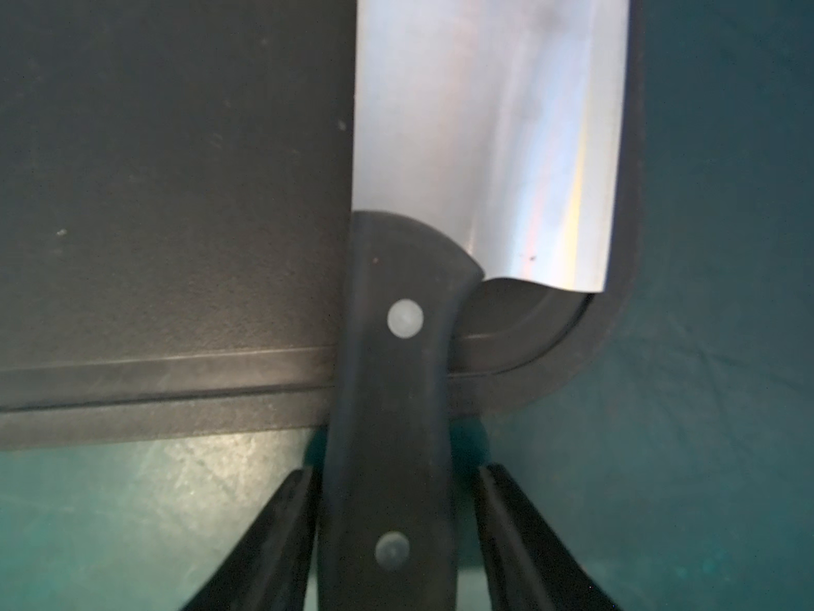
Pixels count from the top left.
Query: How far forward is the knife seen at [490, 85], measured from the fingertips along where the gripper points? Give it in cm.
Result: 3.5
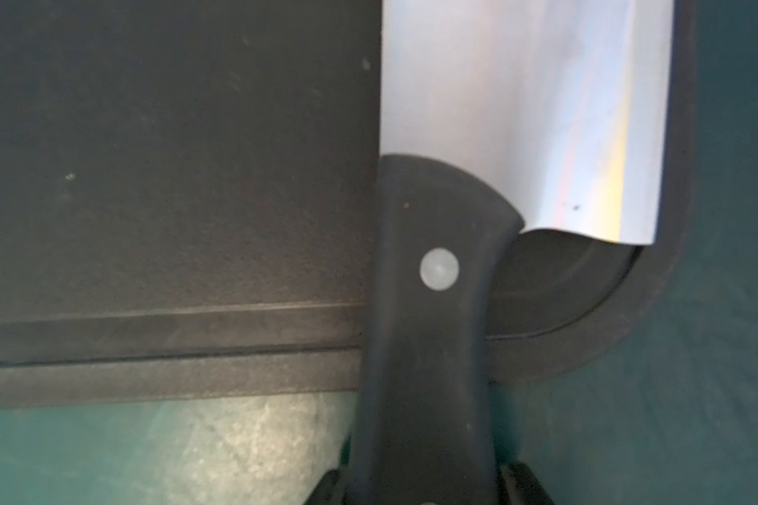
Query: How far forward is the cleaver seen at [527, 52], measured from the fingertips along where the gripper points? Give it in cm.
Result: 3.6
